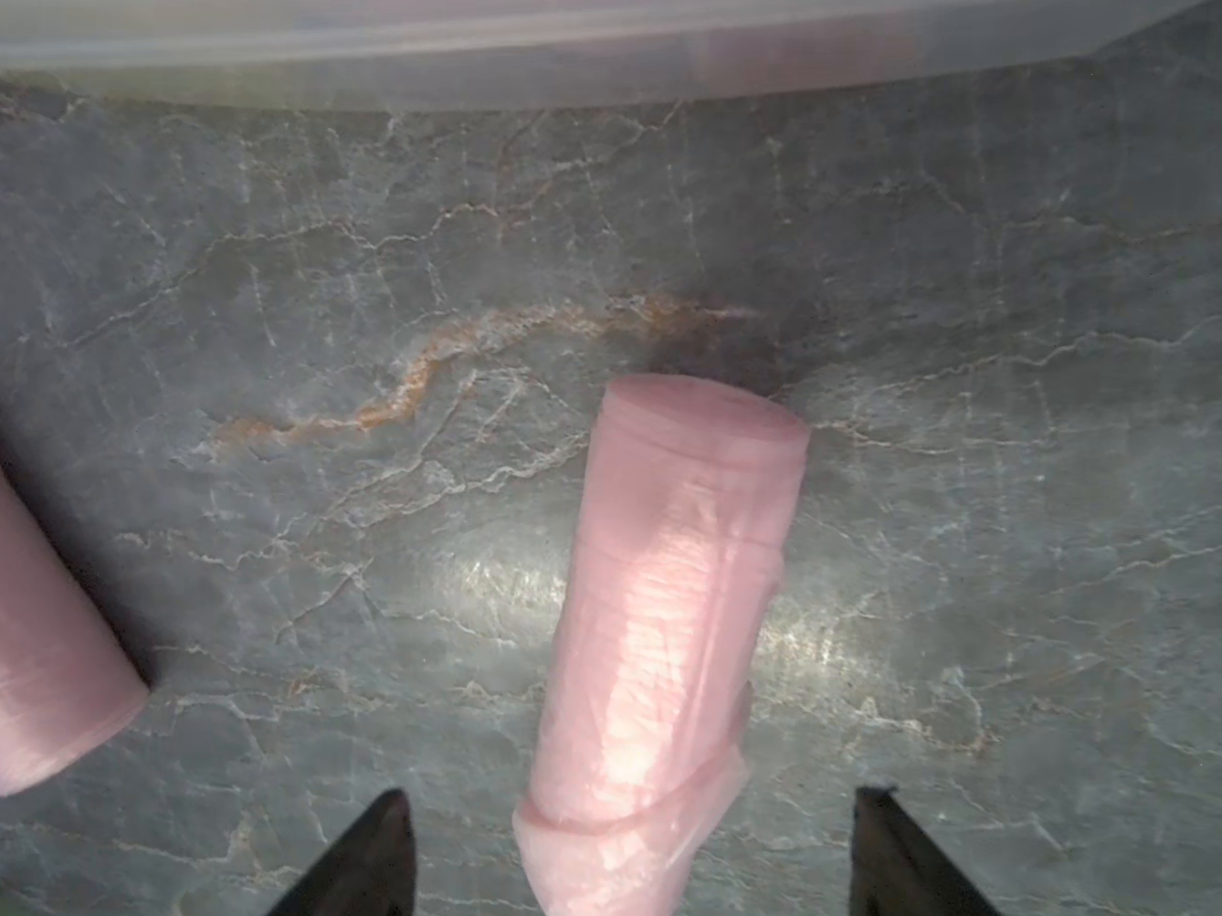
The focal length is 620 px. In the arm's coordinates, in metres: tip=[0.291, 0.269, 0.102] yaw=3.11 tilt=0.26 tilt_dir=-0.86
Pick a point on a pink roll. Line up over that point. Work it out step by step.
Pink roll: pixel (698, 452)
Going straight down, the gripper lands at: (660, 676)
Offset right in the image ≈ 0.007 m
Offset up in the image ≈ 0.047 m
Image right, in the arm's axes = (cos(yaw), sin(yaw)) = (cos(3.11), sin(3.11)) = (-1.000, 0.032)
Image up, in the arm's axes = (-sin(yaw), cos(yaw)) = (-0.032, -1.000)
Move = offset right × image right + offset up × image up = 0.007 × (-1.000, 0.032) + 0.047 × (-0.032, -1.000) = (-0.009, -0.047) m
New position = tip + move = (0.291, 0.269) + (-0.009, -0.047) = (0.282, 0.222) m
Distance to move = √((-0.009)² + (-0.047)²) = 0.048 m
Lined up already (within 0.02 m)? 0.048 ≥ 0.02, so no
